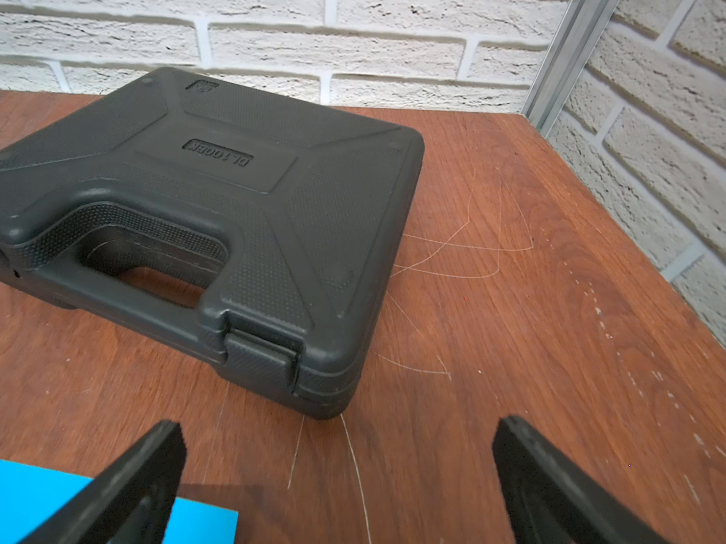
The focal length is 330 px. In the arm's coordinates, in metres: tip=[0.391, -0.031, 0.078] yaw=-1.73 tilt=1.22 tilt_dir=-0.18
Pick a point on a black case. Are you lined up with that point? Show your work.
Black case: at (244, 189)
Going straight down, the gripper lands at: (331, 490)
Gap right in the image ≈ -0.054 m
Gap up in the image ≈ 0.114 m
Image right, in the arm's axes = (cos(yaw), sin(yaw)) = (cos(-1.73), sin(-1.73)) = (-0.159, -0.987)
Image up, in the arm's axes = (-sin(yaw), cos(yaw)) = (0.987, -0.159)
Move = gap right × image right + gap up × image up = -0.054 × (-0.159, -0.987) + 0.114 × (0.987, -0.159) = (0.121, 0.035) m
Target = tip + move = (0.391, -0.031) + (0.121, 0.035) = (0.512, 0.004) m
Distance to move = √(0.121² + 0.035²) = 0.126 m
Lined up (within 0.02 m)? 0.126 ≥ 0.02, so no
